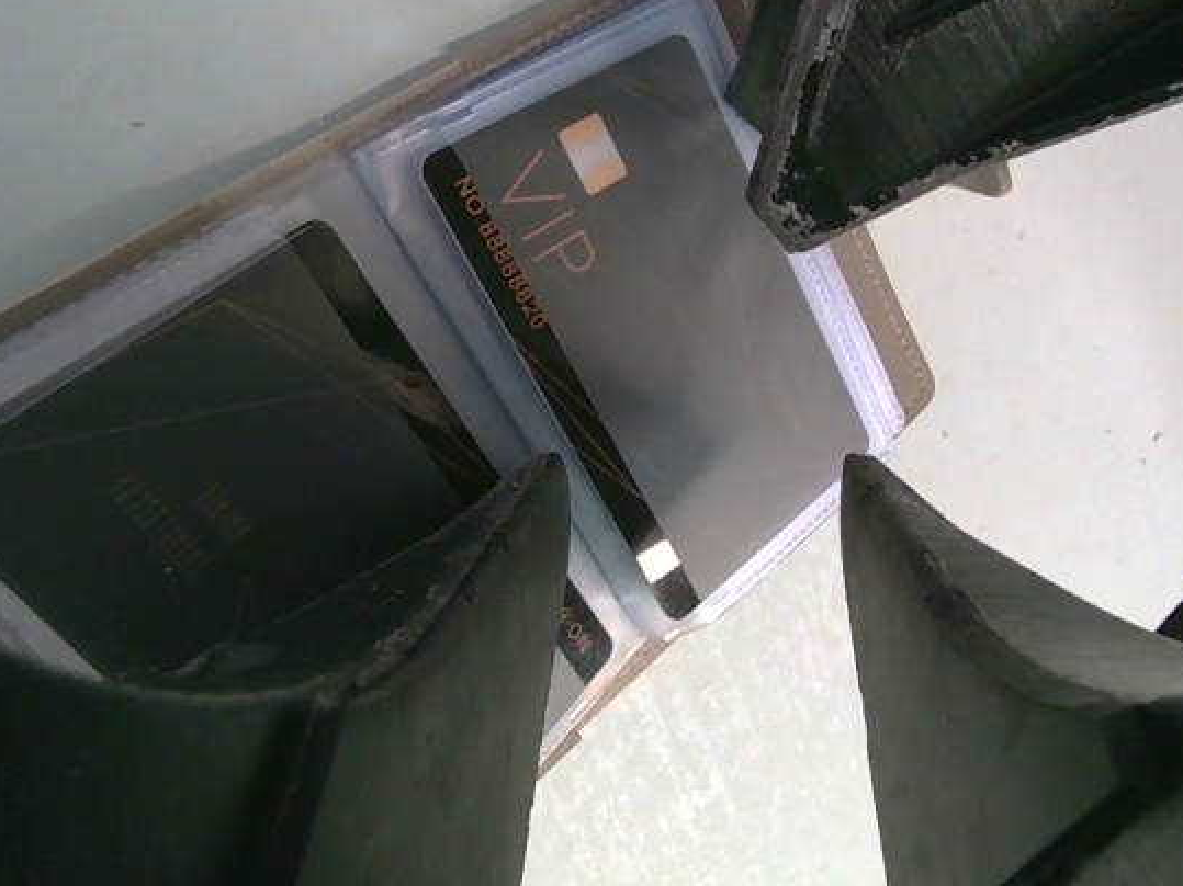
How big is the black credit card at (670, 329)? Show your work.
True span: about 8.6 cm
Edges: (549, 97), (777, 532)
Apparent span = sqrt((777 - 549)^2 + (532 - 97)^2) = 491 px
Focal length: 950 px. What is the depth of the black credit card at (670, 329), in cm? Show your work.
Depth = focal length * true span / apparent span = 950 * 8.6 / 491 = 16.6 cm
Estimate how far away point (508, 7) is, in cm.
14.9
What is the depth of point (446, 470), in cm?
13.6
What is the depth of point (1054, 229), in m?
0.236
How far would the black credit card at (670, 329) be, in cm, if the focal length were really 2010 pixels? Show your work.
Depth = focal length * true span / apparent span = 2010 * 8.6 / 491 = 35.2 cm
